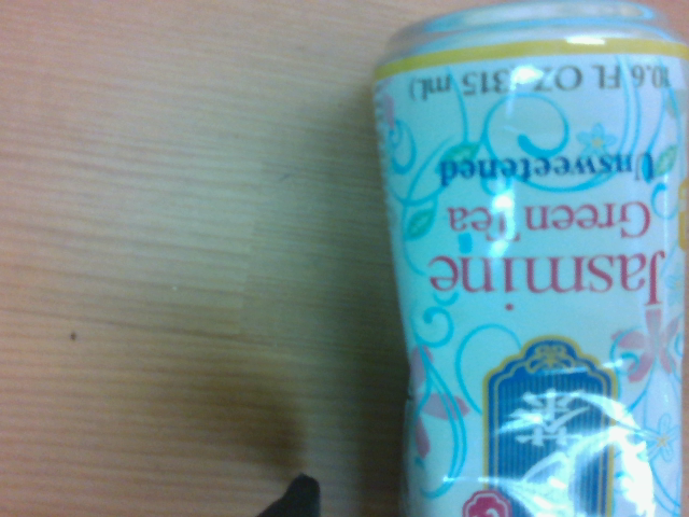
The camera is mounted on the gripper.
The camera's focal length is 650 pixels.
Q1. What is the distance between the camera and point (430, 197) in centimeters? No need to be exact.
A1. about 11 centimeters

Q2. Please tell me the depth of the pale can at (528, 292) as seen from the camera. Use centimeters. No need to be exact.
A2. about 11 centimeters

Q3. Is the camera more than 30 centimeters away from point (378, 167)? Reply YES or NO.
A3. NO

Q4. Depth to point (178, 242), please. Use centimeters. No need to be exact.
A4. about 15 centimeters

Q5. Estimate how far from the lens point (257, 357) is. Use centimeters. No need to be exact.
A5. about 15 centimeters

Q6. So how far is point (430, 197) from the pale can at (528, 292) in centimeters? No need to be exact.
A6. about 2 centimeters

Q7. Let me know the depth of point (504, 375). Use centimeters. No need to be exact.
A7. about 11 centimeters

